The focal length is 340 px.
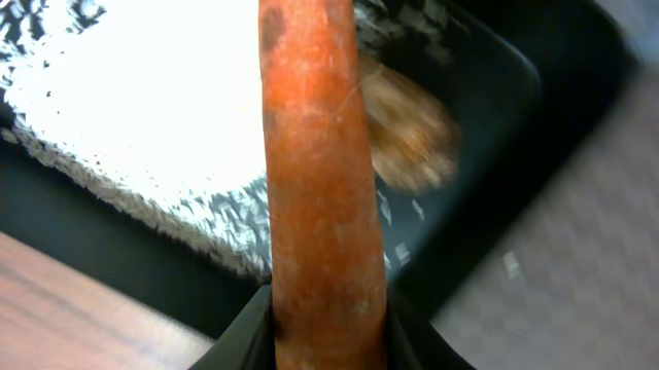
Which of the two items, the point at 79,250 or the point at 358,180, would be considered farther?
the point at 79,250

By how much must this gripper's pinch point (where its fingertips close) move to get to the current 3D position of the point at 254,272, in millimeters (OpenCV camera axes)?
(-40, 12, 80)

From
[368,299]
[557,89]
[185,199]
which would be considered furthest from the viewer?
[185,199]

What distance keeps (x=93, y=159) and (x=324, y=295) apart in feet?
0.489

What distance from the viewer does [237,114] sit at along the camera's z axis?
15.4cm

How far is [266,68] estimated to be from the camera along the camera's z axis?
0.082 m

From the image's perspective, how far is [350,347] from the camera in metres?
0.074

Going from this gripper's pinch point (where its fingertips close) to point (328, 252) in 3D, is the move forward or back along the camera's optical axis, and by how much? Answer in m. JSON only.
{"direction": "back", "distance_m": 0.020}

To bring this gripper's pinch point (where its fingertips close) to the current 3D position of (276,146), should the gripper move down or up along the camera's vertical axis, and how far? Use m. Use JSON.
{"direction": "up", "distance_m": 0.043}

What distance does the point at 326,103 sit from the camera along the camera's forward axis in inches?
3.04

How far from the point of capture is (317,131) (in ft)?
0.252

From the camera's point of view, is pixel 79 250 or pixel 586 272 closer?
pixel 79 250

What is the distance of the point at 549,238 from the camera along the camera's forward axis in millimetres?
169

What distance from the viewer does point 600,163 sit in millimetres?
158

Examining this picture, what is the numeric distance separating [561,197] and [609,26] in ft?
0.264

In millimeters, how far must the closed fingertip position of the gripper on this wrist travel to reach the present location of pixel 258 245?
85

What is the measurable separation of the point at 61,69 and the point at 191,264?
0.108 m

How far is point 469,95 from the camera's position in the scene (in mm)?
151

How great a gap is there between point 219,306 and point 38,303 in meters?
0.114

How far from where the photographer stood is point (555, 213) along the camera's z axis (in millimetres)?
165

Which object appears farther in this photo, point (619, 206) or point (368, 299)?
point (619, 206)

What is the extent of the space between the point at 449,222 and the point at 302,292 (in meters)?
0.112

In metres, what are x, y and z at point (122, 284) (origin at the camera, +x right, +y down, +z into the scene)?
(-0.095, 0.045, 0.149)

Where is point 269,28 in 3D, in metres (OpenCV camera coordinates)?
(-0.015, -0.038, 0.080)

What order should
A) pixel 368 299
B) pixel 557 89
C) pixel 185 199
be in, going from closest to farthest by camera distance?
1. pixel 368 299
2. pixel 557 89
3. pixel 185 199

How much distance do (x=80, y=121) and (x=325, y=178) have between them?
0.146m

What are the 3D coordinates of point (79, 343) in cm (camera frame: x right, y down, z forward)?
(-14.7, 9.3, 19.3)
